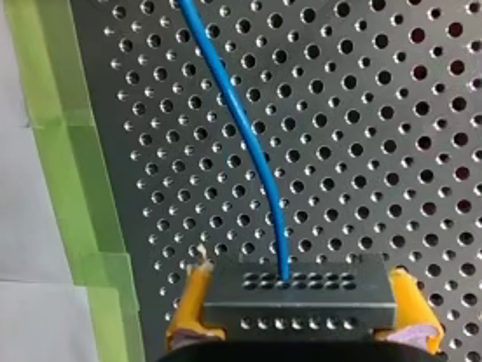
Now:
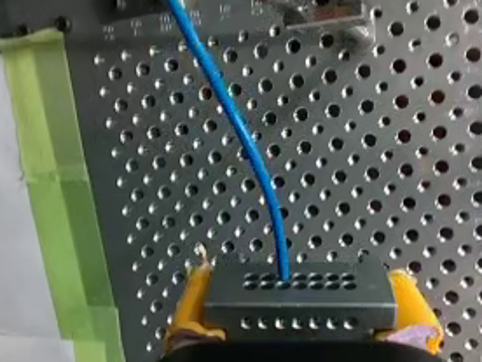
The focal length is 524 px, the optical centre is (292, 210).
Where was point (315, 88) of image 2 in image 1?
[327, 22]
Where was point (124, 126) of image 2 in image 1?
[130, 68]
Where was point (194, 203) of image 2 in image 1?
[204, 147]
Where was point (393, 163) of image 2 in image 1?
[408, 101]
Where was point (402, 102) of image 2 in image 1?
[418, 35]
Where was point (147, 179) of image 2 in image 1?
[155, 122]
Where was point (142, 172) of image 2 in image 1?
[149, 115]
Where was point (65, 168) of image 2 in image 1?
[71, 113]
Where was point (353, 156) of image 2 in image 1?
[368, 96]
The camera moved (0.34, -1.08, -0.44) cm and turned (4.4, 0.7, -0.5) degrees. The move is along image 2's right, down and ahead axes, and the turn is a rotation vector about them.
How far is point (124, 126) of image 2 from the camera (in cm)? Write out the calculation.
Same point in image 1: (130, 68)
Lens distortion: small
With the camera's turn undone = (130, 68) rotated by (-4.4, -0.7, 0.5) degrees = (127, 109)
Parallax in y = 109 - 126 = -17 px
Pixels from centre = 109 - 210 = -101 px
Depth = (focal length × move down - pixels from centre × move ahead) / parallax = (524 × (-1.08) - (-101) × (-0.44)) / (-17) = (-565.92 - 44.44) / (-17) = -610.36 / (-17) = 35.9 cm
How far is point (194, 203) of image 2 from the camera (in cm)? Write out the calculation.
Same point in image 1: (204, 147)
Lens distortion: small
With the camera's turn undone = (204, 147) rotated by (-4.4, -0.7, 0.5) degrees = (198, 187)
Parallax in y = 187 - 203 = -16 px
Pixels from centre = 187 - 210 = -23 px
Depth = (focal length × move down - pixels from centre × move ahead) / parallax = (524 × (-1.08) - (-23) × (-0.44)) / (-16) = (-565.92 - 10.12) / (-16) = -576.04 / (-16) = 36.0 cm
